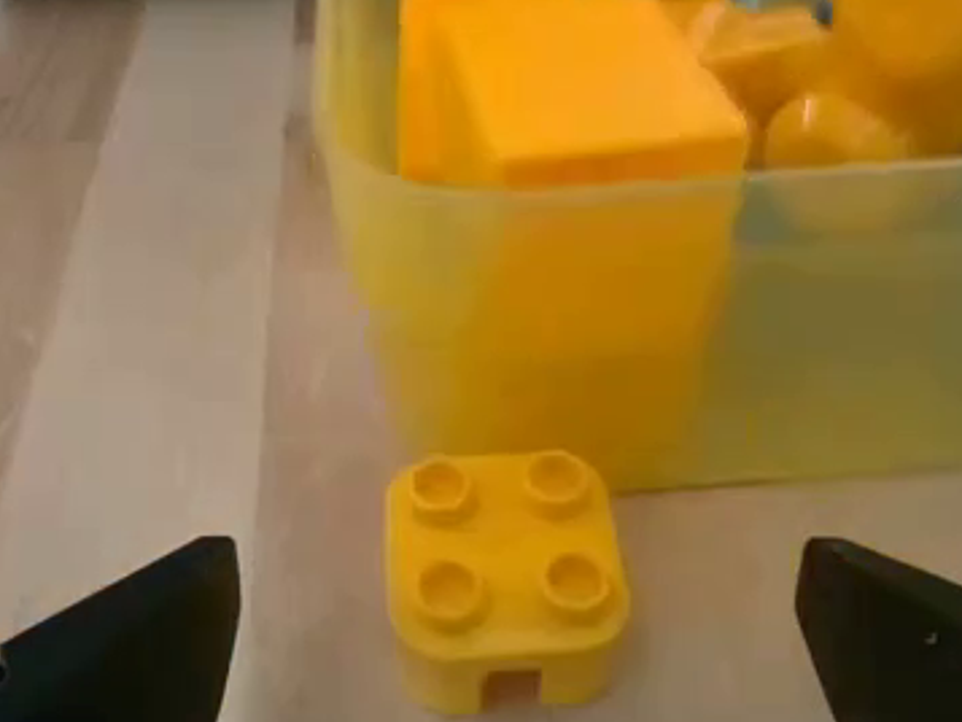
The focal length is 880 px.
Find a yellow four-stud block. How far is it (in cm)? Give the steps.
Location: (505, 580)
Edges: (385, 591), (624, 567)
Apparent size = sqrt((624 - 385)^2 + (591 - 567)^2) = 240 px
True size: about 3.2 cm
Distance from the camera = focal length * true size / apparent size = 880 * 3.2 / 240 = 11.7 cm
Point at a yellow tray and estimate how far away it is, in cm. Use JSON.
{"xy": [877, 319], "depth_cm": 11.9}
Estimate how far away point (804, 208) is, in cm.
10.0
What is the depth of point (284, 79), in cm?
23.4
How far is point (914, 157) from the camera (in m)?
0.141
